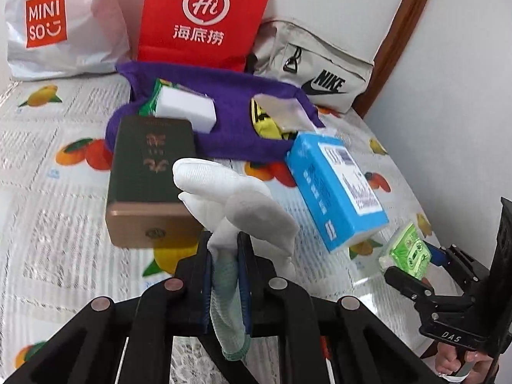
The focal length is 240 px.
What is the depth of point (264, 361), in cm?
16.3
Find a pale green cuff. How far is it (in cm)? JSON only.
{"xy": [227, 312], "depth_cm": 11.4}
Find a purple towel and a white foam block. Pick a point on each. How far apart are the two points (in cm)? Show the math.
Purple towel: pixel (227, 134), depth ≈ 29.3 cm
White foam block: pixel (185, 109), depth ≈ 29.8 cm
Difference across the image ≈ 6.5 cm
Depth difference = 29.8 - 29.3 = 0.5 cm
Distance = √(difference across the image² + depth difference²) = √(6.5² + 0.5²) = 6.5 cm
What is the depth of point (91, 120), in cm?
29.3
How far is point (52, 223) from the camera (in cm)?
18.6
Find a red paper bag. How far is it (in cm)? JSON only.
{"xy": [206, 15], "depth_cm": 36.2}
